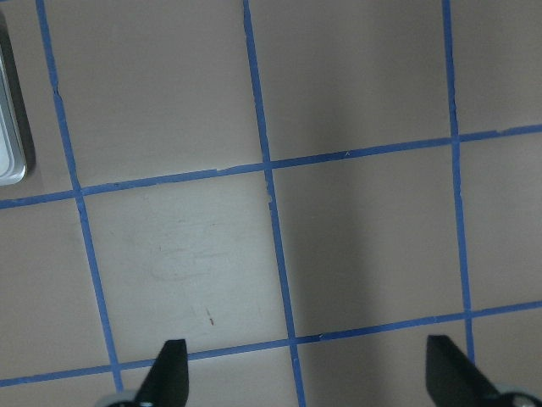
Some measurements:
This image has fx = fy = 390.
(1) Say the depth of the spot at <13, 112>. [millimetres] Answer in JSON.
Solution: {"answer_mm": 464}
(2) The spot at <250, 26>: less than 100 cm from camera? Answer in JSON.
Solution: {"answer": true}
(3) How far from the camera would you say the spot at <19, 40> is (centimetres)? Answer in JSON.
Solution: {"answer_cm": 46.8}
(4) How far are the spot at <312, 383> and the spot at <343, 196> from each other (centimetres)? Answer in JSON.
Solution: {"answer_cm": 26.0}
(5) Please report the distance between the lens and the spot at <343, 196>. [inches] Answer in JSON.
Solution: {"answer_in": 19.8}
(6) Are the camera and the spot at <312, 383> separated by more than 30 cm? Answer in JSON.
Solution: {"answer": true}
